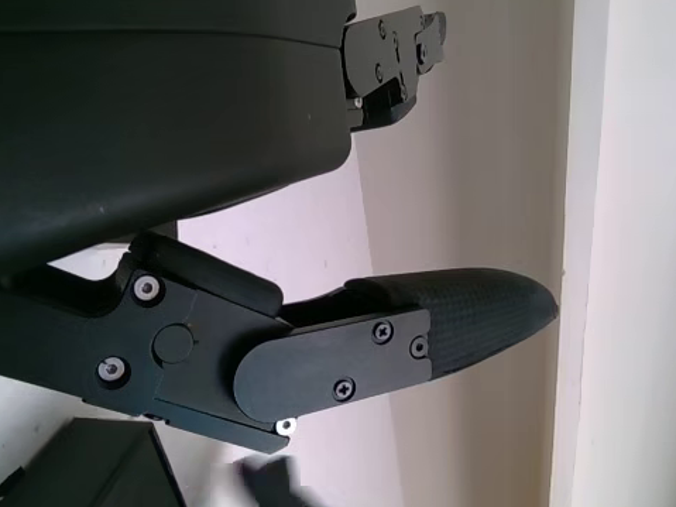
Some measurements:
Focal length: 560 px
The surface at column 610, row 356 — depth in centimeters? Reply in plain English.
It's roughly 55.7 centimetres from the lens.
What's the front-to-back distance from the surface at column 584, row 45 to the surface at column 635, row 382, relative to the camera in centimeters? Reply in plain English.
About 13.7 centimetres.
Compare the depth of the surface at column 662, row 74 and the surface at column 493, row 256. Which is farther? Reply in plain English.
I think the surface at column 493, row 256.
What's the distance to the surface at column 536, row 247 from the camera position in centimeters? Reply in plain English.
About 52.0 centimetres.
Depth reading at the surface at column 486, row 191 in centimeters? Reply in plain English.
Roughly 51.2 centimetres.
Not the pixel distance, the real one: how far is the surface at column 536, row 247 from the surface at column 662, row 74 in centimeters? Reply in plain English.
approx 16.8 centimetres
